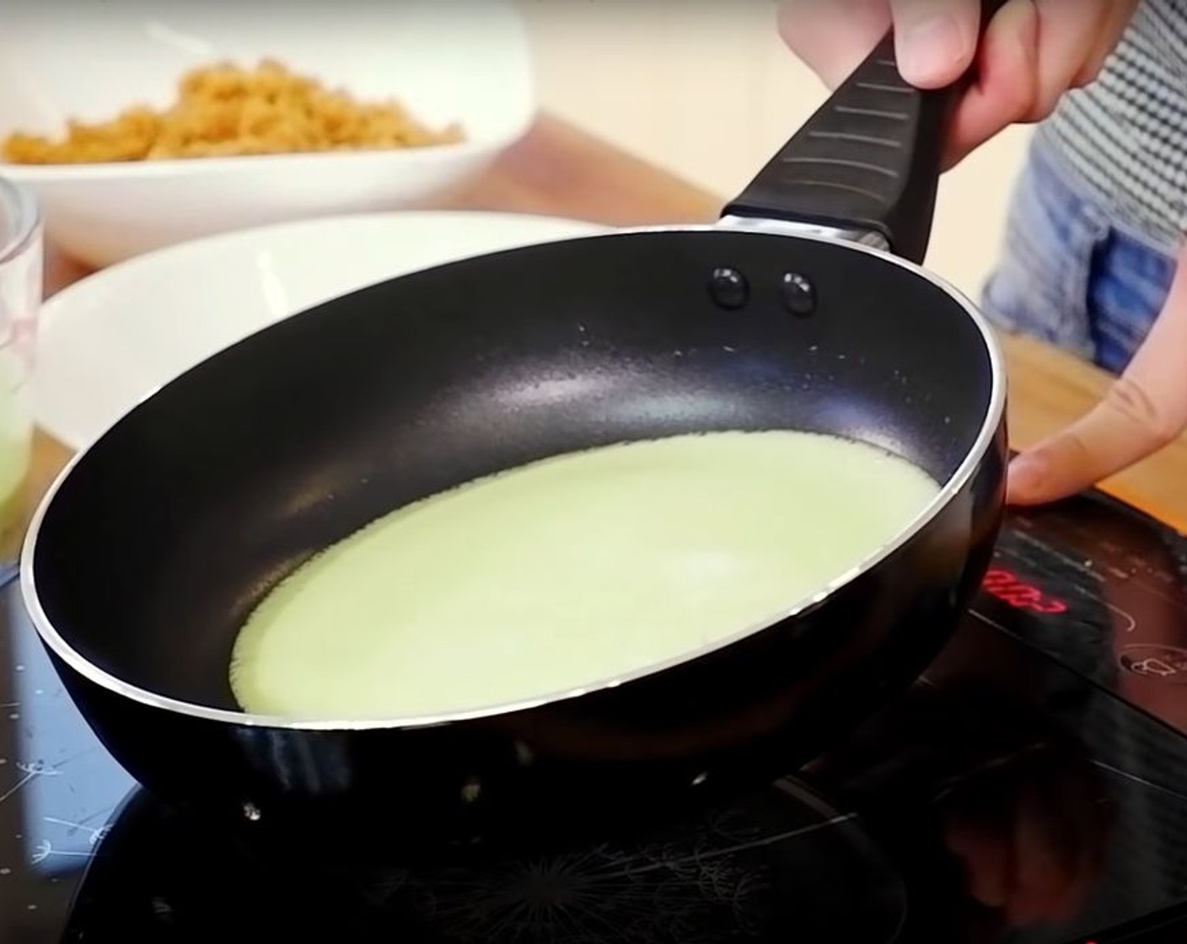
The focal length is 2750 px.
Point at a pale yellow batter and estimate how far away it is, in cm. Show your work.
Pixel: (567, 574)
Edges: (235, 668), (924, 474)
Apparent span = sqrt((924 - 235)^2 + (668 - 474)^2) = 716 px
Real span ≈ 15.7 cm
Distance from the camera = focal length * real span / apparent span = 2750 * 15.7 / 716 = 60.3 cm
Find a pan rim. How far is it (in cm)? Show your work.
Pixel: (590, 686)
Edges: (77, 673), (1003, 401)
Apparent span = sqrt((1003 - 77)^2 + (673 - 401)^2) = 965 px
Real span ≈ 18.4 cm
Distance from the camera = focal length * real span / apparent span = 2750 * 18.4 / 965 = 52.4 cm
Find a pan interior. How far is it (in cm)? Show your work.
Pixel: (475, 415)
Edges: (40, 543), (938, 286)
Apparent span = sqrt((938 - 40)^2 + (543 - 286)^2) = 934 px
Real span ≈ 22.7 cm
Distance from the camera = focal length * real span / apparent span = 2750 * 22.7 / 934 = 66.8 cm
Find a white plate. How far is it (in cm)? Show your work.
Pixel: (233, 298)
Edges: (34, 374), (603, 227)
Apparent span = sqrt((603 - 34)^2 + (374 - 227)^2) = 588 px
Real span ≈ 16.9 cm
Distance from the camera = focal length * real span / apparent span = 2750 * 16.9 / 588 = 79.0 cm
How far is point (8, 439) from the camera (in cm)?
69.4
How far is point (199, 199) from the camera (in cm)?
82.4
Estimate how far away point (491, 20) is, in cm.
93.4
